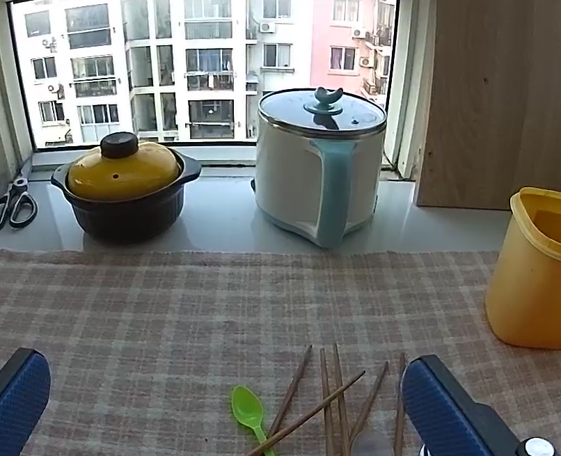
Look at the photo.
Need depth of the spot at pixel x=294, y=173 from the camera.
=> Approx. 20.1 inches
How much greater is the camera distance to the spot at pixel x=310, y=3 than to the spot at pixel x=271, y=341?
=> Approx. 7.4 inches
In three-dimensional space, how far apart are the spot at pixel x=355, y=255 and the spot at pixel x=294, y=173?
=> Approx. 5.1 inches
So is the spot at pixel x=239, y=227 further from the camera than 40 inches, would you say?
=> No
